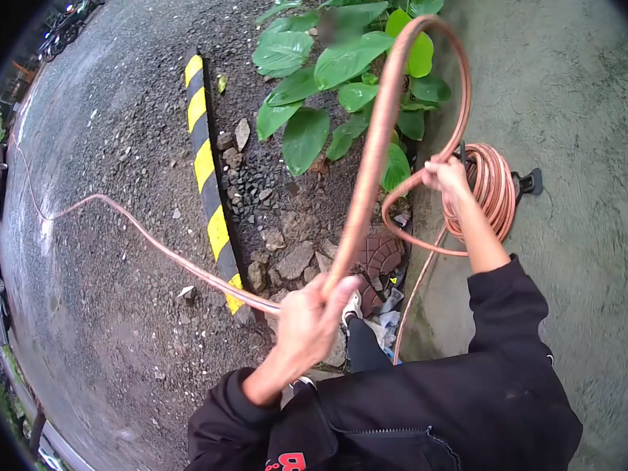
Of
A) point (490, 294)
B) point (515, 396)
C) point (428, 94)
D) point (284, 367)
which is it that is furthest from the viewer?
point (428, 94)

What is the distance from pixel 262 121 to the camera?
2.379 feet

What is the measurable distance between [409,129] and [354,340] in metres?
0.860

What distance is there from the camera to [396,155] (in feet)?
2.497

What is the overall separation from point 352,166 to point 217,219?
75.1cm

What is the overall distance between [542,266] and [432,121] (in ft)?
3.132

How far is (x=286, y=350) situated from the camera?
0.750 ft

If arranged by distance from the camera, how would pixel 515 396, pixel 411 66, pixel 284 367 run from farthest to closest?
pixel 411 66 > pixel 284 367 > pixel 515 396

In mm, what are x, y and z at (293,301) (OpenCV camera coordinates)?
(-21, 67, 238)

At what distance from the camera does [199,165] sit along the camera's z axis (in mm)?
1154

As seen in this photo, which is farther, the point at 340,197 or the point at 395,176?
the point at 340,197

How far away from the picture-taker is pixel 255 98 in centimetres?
126.9

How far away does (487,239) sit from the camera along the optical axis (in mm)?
289

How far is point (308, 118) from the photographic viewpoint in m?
0.713

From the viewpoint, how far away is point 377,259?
1.141 m

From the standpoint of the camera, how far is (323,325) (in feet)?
0.712

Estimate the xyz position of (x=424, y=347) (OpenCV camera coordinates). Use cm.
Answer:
(43.2, 43.9, 80.5)

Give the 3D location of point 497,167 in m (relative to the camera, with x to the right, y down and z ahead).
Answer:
(0.403, -0.158, 0.408)

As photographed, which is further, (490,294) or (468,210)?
(468,210)

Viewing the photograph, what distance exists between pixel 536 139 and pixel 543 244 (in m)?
0.242

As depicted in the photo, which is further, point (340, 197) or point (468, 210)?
point (340, 197)

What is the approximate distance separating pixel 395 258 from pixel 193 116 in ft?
4.529

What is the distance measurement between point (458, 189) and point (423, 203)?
77.0 centimetres
